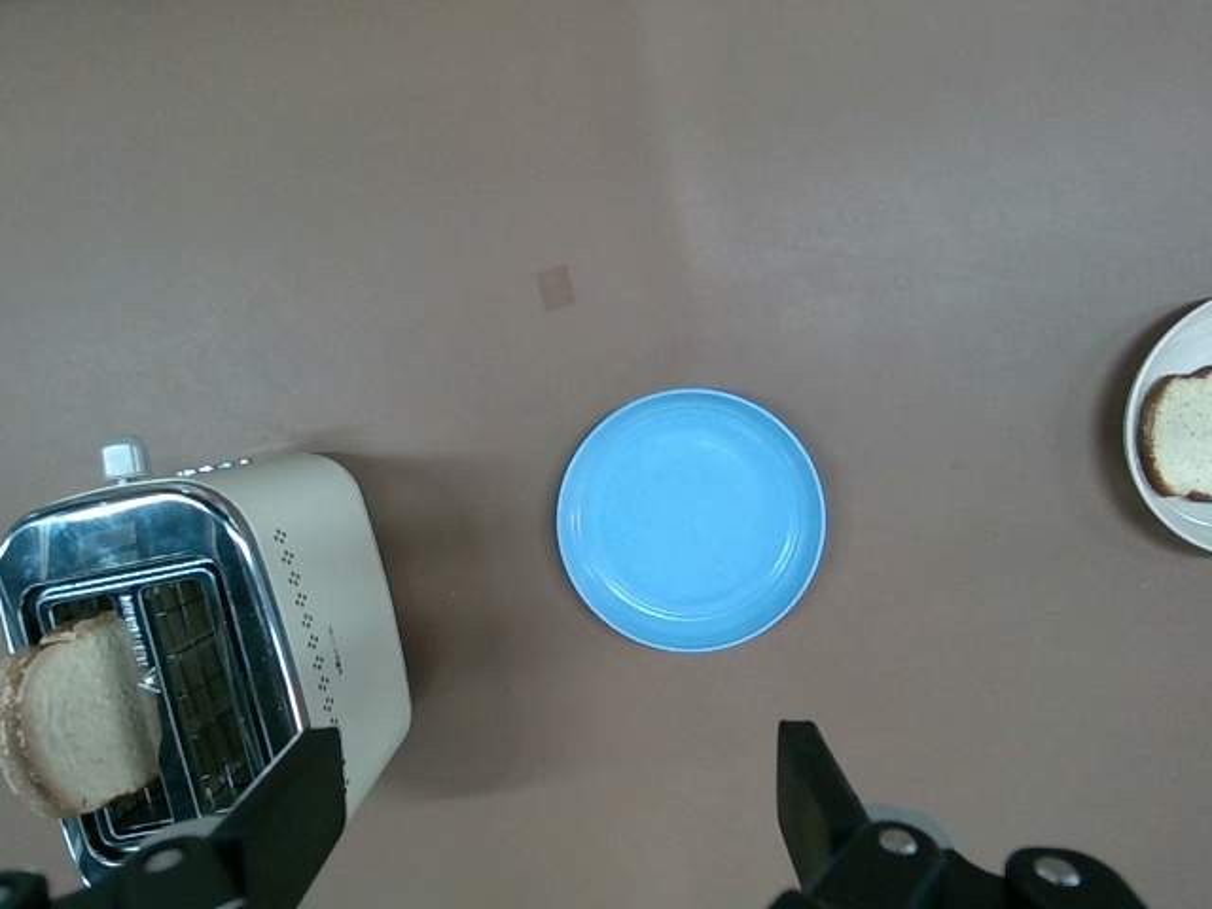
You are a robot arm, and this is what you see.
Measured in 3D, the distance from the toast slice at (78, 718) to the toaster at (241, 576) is 11.1 cm.
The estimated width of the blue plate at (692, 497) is 19.8 cm.
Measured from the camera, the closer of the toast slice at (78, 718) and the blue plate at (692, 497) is the toast slice.
